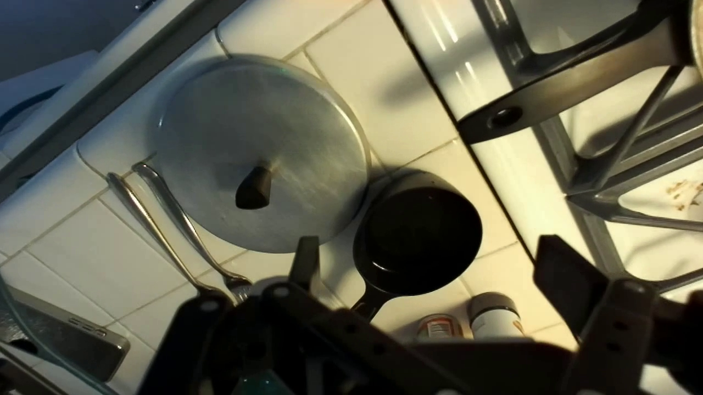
Depth reading at the counter at (378, 92) in cm? Roughly is fine. 28
I'd like the distance from the camera to the surface at (240, 152). Use cm. Roughly is fine. 28
depth of the surface at (470, 263)
Use cm. Roughly is fine. 30
Find the real distance, not the image one, between the surface at (206, 258) and the counter at (378, 92). Use cm. Roughly is fine. 22
